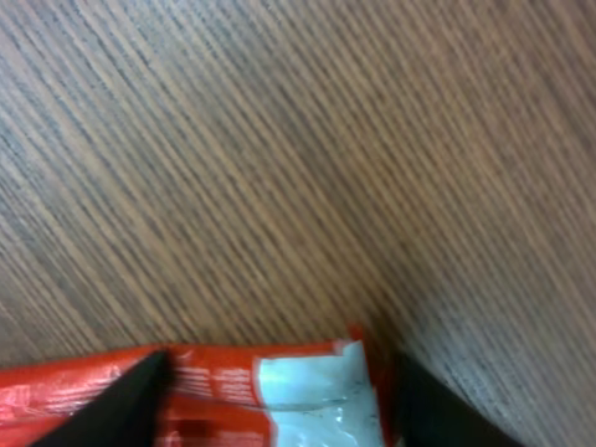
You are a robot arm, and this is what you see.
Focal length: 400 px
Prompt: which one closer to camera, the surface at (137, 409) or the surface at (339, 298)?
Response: surface at (137, 409)

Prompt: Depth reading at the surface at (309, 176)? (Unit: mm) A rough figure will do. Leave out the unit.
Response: 91

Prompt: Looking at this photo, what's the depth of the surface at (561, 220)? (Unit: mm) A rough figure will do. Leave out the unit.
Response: 91

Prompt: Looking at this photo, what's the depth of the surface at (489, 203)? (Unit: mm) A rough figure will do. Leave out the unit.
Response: 91

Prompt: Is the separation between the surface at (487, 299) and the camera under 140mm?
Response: yes

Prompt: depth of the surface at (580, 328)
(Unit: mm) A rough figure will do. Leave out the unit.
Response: 96

